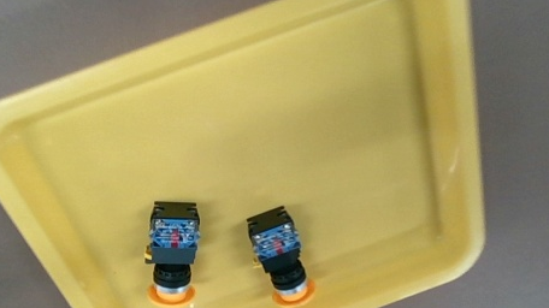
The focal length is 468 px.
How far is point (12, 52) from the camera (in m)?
0.294
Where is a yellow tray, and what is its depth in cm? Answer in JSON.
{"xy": [270, 124], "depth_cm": 34.4}
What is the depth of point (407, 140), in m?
0.369
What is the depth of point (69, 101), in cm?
31.0
